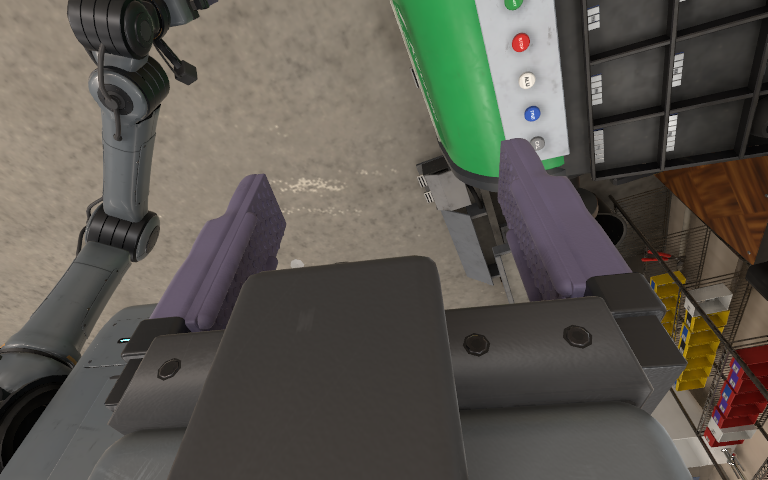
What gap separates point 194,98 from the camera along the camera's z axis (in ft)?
5.589

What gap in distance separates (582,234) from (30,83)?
238.3cm

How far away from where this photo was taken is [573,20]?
627mm

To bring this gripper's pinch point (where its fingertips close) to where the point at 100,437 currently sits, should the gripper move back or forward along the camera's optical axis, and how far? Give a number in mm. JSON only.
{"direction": "forward", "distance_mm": 180}

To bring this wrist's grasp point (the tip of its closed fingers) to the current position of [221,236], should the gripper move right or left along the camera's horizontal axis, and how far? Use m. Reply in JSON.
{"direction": "left", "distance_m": 0.054}

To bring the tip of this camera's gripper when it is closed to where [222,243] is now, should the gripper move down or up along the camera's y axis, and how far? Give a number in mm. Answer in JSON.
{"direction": "down", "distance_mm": 24}

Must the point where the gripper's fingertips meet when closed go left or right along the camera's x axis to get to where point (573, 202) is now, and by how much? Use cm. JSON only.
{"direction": "right", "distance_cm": 5.5}

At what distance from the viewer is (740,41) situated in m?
0.590

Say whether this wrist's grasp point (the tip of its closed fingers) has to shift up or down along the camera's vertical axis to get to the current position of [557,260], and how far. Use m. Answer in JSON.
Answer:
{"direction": "down", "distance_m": 0.028}

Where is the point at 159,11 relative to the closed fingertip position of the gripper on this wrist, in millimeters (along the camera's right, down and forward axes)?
(-301, -283, 337)

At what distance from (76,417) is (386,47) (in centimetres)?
157.0

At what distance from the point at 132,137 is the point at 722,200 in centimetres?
164.7

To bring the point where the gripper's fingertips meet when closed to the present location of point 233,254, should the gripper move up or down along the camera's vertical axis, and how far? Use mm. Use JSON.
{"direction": "down", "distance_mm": 28}

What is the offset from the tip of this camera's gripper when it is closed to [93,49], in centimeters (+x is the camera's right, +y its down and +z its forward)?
(-35.6, -21.0, 29.5)

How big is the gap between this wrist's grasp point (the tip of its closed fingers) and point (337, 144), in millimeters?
1770

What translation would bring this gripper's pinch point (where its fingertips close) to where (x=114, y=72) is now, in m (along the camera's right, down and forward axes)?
(-0.337, -0.187, 0.304)

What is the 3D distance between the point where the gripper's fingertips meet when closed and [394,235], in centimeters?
209.2

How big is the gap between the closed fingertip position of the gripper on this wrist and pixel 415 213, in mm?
1991

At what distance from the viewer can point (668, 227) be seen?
2.186m

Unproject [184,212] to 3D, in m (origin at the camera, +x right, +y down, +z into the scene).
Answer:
(-1.161, -0.160, 2.144)
